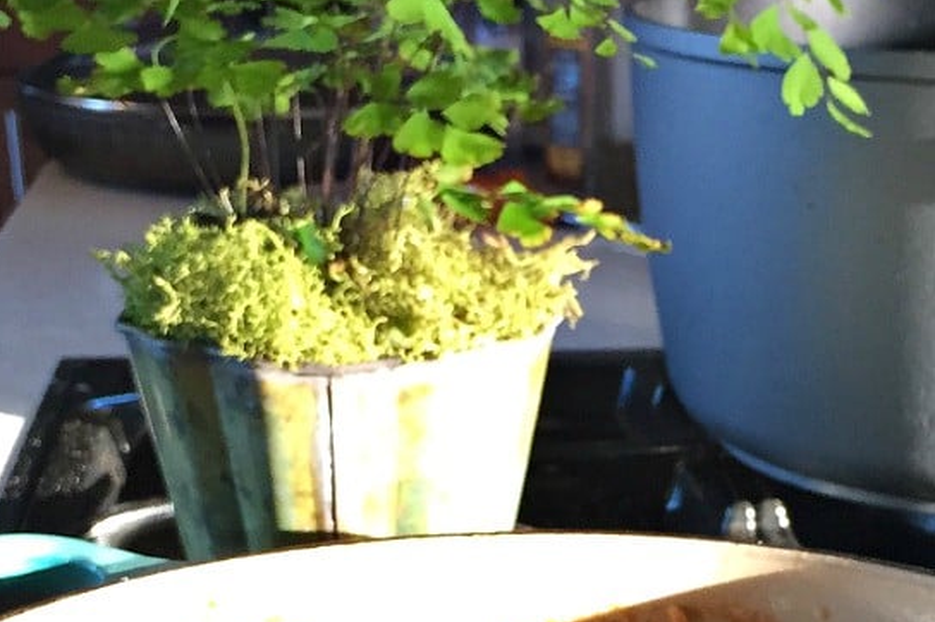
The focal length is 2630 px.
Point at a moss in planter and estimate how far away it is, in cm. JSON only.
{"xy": [344, 280], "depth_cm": 69.1}
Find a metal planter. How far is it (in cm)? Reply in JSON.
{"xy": [337, 442], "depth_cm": 69.0}
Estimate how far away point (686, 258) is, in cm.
78.0
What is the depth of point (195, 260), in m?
0.688
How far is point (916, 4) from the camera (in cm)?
84.2
